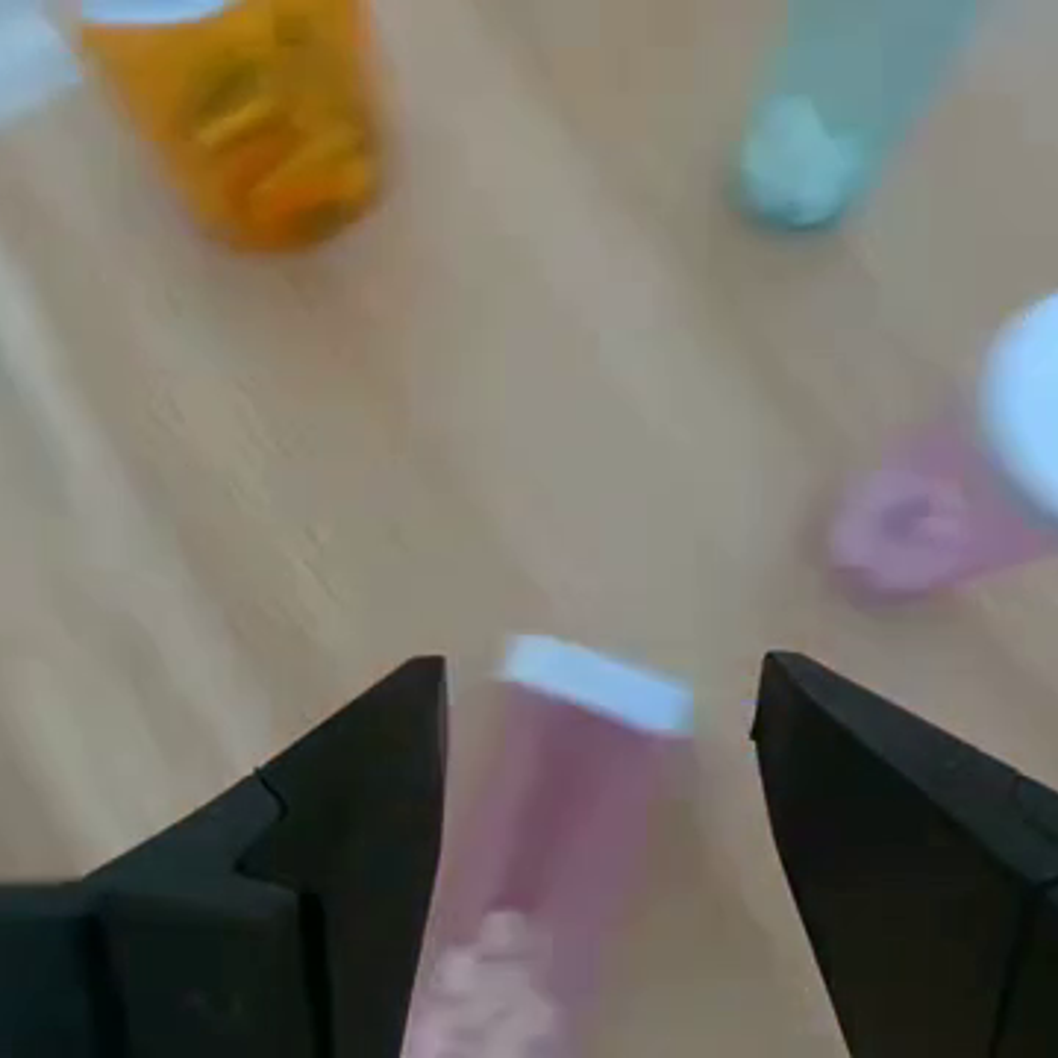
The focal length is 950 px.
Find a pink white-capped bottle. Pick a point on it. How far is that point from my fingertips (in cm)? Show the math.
Where the fingertips would meet: pixel (610, 692), depth ≈ 10.9 cm
Pink white-capped bottle: pixel (551, 809), depth ≈ 27.4 cm
Forward = object depth - fingertip depth = 27.4 - 10.9 = 16.5 cm
Right of the fingertips ≈ -0.1 cm
Down from the fingertips ≈ 6.2 cm
Straight-line distance = sqrt(forward^2 + right^2 + down^2) = sqrt(16.5^2 + (-0.1)^2 + 6.2^2) = 17.6 cm
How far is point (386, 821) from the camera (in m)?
0.076
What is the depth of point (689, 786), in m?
0.278
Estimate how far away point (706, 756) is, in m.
0.280
